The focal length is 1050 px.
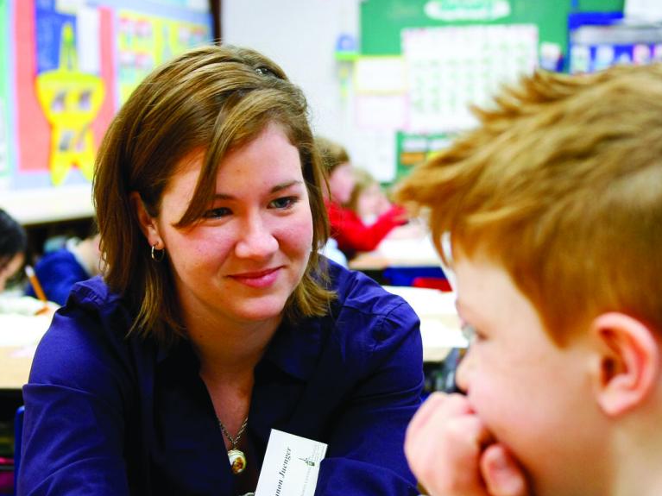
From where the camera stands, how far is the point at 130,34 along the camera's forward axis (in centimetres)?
597

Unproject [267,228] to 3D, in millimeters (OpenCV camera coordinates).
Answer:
(-78, -25, 1310)

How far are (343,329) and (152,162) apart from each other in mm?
329

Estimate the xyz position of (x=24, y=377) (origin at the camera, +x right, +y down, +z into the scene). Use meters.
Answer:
(-0.71, 0.30, 2.48)

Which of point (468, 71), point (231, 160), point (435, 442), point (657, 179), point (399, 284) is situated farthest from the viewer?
point (468, 71)

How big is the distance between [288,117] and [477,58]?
5920 millimetres

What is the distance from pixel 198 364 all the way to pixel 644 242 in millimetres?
858

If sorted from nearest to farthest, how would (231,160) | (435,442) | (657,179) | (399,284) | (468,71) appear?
(657,179)
(435,442)
(231,160)
(399,284)
(468,71)

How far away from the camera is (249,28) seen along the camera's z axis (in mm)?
7354

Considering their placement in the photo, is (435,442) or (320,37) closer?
(435,442)

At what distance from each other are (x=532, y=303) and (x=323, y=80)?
677cm

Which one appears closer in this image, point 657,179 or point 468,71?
point 657,179

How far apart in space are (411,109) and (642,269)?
669cm

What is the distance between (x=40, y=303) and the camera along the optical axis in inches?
133

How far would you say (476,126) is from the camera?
712 millimetres

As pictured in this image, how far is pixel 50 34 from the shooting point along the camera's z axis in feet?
16.8

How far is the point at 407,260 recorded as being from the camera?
4520 mm

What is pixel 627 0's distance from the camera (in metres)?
6.68

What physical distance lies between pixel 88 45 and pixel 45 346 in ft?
14.5

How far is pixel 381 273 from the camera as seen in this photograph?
15.0ft

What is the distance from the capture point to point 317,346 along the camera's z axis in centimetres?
137

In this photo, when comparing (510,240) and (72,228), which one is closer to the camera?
(510,240)

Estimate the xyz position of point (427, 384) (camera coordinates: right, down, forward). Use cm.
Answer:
(32, 45, 348)
